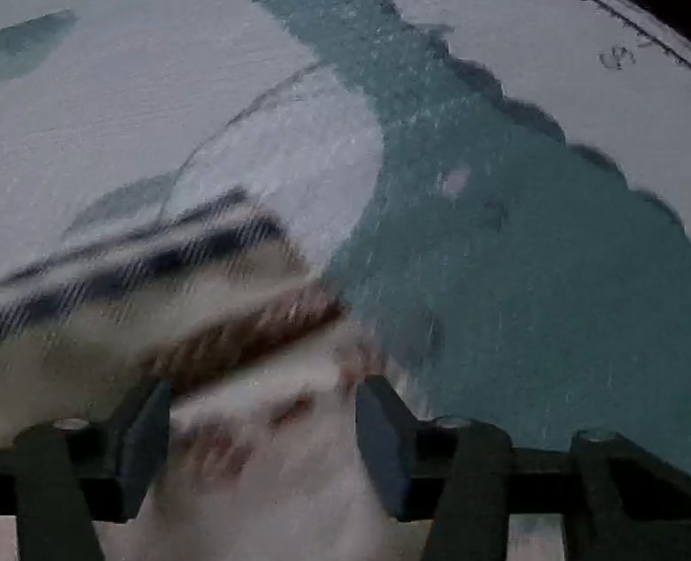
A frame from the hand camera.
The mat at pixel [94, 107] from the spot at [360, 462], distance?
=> 0.176 m
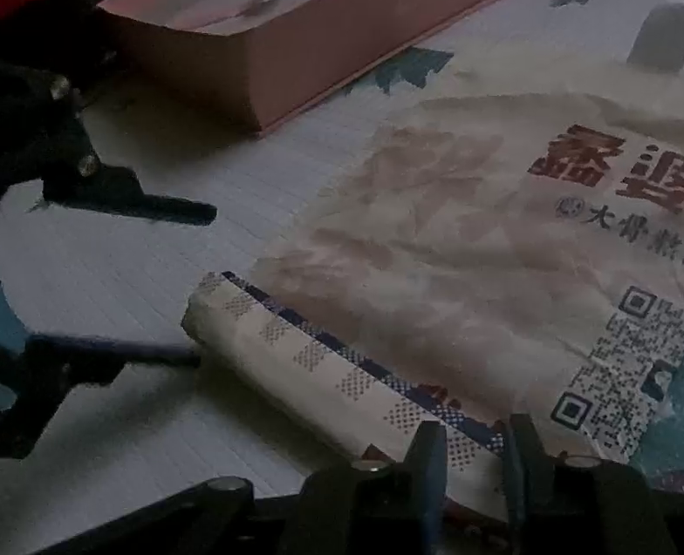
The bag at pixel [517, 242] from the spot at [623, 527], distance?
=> 0.141 m
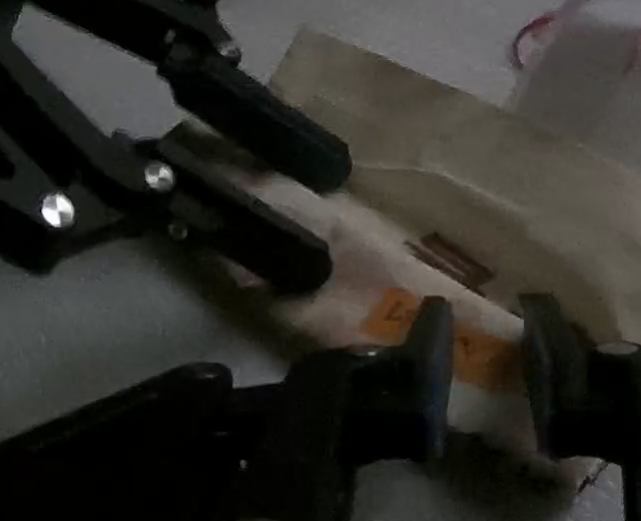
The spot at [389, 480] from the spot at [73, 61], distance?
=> 0.237 m
